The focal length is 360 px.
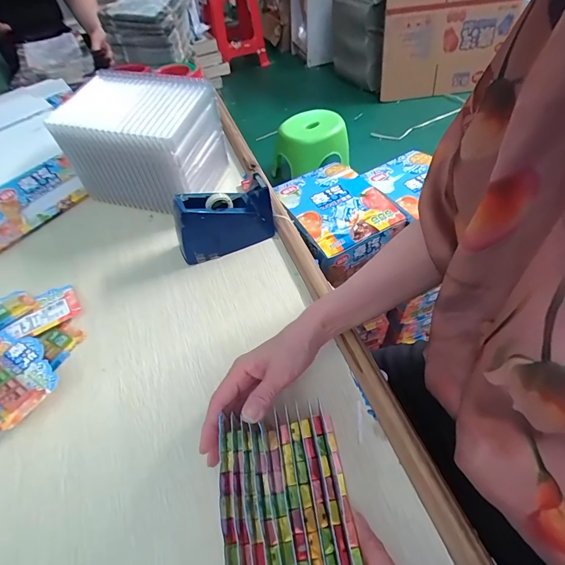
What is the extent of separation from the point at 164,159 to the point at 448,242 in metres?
0.37

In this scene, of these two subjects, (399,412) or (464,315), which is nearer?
(464,315)

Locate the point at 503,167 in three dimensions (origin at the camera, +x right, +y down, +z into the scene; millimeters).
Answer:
(119, -62, 193)

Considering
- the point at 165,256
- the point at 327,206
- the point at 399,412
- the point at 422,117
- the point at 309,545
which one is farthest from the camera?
the point at 422,117

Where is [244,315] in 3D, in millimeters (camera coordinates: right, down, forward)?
(-48, 42, 453)

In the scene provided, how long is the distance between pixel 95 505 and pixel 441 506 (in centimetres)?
31.4

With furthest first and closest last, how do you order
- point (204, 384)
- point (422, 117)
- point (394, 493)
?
point (422, 117) → point (204, 384) → point (394, 493)

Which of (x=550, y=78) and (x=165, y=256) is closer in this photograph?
(x=550, y=78)

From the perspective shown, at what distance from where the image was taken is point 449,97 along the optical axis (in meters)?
1.98

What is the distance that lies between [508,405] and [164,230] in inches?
19.46

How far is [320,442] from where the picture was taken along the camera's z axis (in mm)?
323

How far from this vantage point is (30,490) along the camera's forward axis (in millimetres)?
342

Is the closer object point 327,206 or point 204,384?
point 204,384

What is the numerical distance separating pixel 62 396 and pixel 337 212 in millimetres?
455

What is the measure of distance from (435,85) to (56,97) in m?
1.94

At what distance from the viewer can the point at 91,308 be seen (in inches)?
18.66

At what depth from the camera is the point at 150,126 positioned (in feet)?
1.97

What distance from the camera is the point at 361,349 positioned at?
15.80 inches

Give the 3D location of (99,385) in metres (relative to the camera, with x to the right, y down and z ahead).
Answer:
(-0.210, 0.118, 0.410)

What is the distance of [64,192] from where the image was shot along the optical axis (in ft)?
1.95

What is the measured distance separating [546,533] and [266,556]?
0.625ft

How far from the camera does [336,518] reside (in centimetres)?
28.8

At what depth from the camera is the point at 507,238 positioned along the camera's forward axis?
22.9 cm
